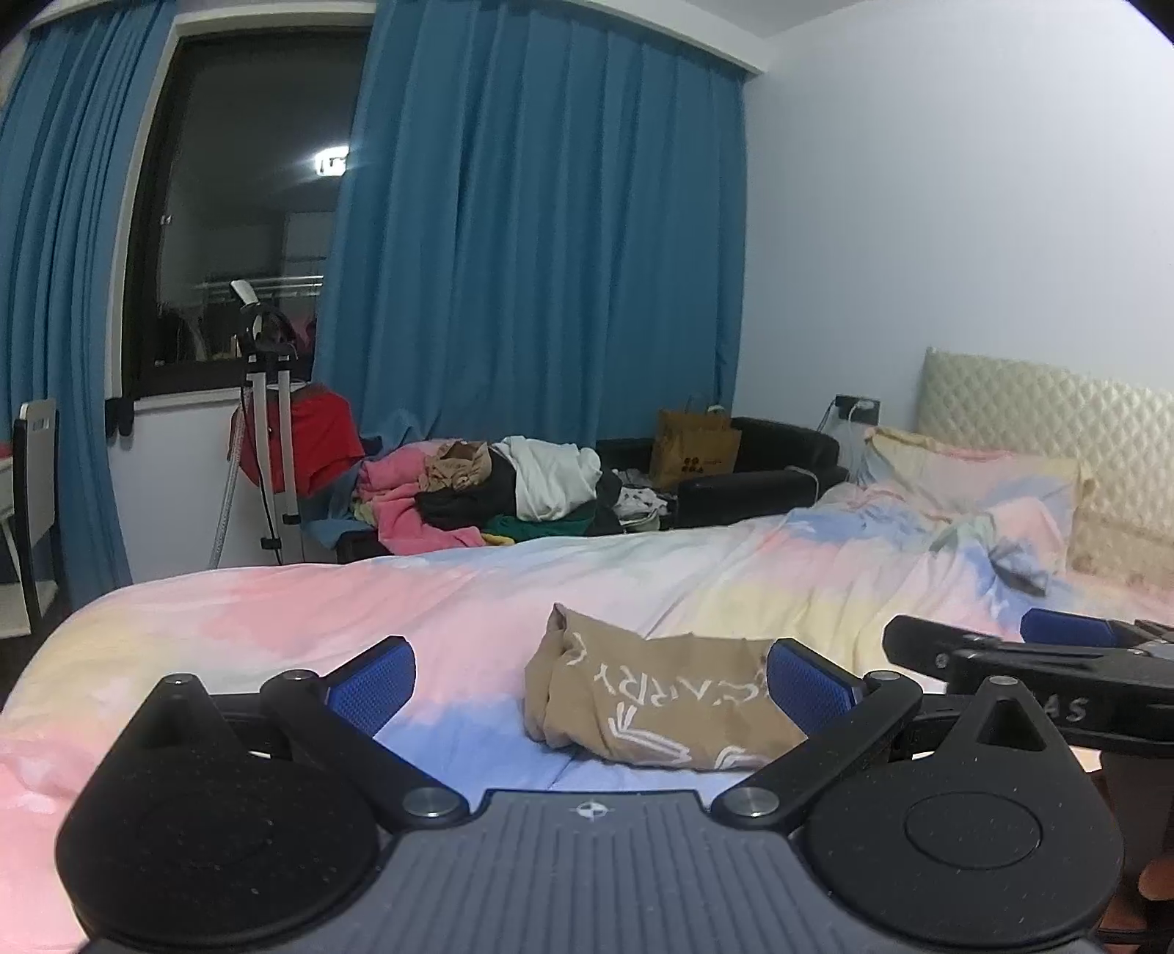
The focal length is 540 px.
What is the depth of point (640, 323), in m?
1.973
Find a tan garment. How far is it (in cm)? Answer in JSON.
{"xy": [670, 700], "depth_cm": 48.0}
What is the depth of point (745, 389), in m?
2.181
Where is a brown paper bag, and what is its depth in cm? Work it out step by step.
Position in the image: (695, 445)
Endpoints: (653, 449), (737, 453)
Span in pixels = √((737 − 653)² + (453 − 449)²) = 84 px
True span ≈ 32.0 cm
Distance from the camera = focal length × true span ÷ span in pixels = 540 × 32.0 ÷ 84 = 205.7 cm
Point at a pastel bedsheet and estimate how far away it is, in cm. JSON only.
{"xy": [458, 604], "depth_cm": 67.1}
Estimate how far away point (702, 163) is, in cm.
196.2
